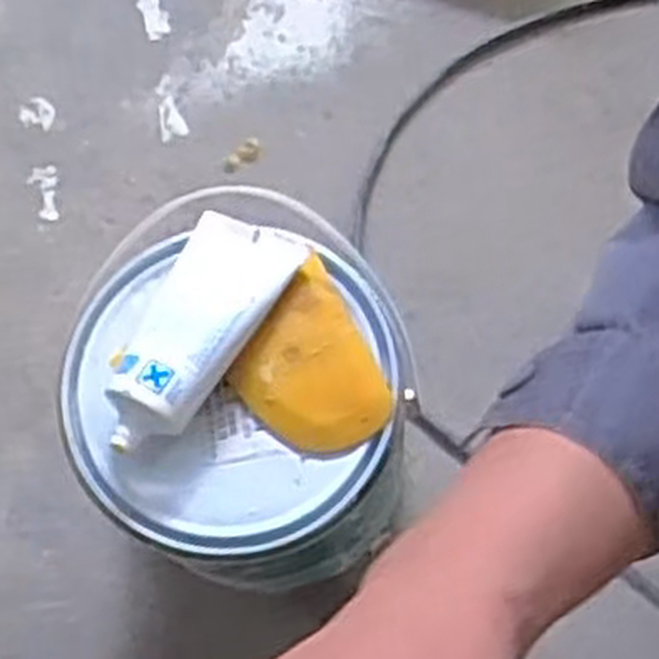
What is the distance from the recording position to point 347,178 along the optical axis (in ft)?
2.453

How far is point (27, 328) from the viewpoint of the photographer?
2.390 ft

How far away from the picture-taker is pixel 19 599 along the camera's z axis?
67.6 cm

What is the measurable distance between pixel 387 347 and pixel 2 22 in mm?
402

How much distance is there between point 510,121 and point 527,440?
0.444m

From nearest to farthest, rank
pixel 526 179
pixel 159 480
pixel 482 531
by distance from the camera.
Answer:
pixel 482 531
pixel 159 480
pixel 526 179

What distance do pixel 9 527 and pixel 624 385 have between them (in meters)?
0.451

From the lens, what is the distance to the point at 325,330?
53.6 centimetres

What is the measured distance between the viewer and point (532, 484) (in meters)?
0.331

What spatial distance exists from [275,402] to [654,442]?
8.74 inches

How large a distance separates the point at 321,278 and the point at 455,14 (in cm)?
31.4

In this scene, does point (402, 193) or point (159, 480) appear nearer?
point (159, 480)

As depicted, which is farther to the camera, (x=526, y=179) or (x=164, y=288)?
(x=526, y=179)

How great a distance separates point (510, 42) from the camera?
0.771 m

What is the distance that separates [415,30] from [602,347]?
46.3 cm

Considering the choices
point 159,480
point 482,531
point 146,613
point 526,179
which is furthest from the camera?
point 526,179

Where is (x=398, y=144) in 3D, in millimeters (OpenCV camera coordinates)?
(44, -118, 753)

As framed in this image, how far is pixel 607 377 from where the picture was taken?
35.2 centimetres

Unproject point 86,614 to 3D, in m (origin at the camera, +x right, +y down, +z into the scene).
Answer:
(-0.139, 0.163, 0.671)

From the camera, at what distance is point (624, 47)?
2.483ft

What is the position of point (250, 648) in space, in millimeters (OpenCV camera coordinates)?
(-46, 183, 671)

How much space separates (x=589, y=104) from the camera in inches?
29.57

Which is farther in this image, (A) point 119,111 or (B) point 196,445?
(A) point 119,111
